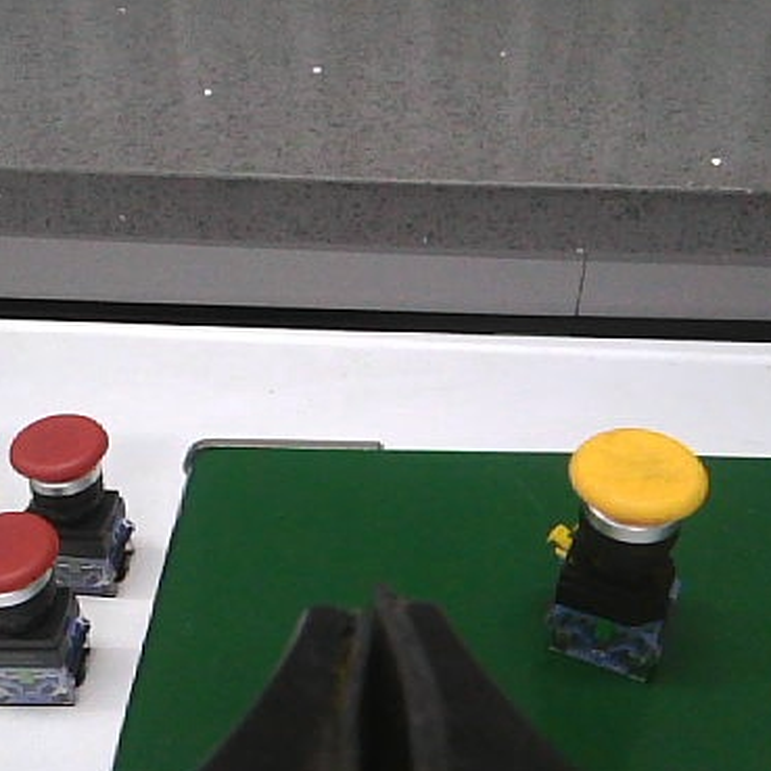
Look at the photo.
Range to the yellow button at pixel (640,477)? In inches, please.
11.7
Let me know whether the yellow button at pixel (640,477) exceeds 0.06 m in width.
no
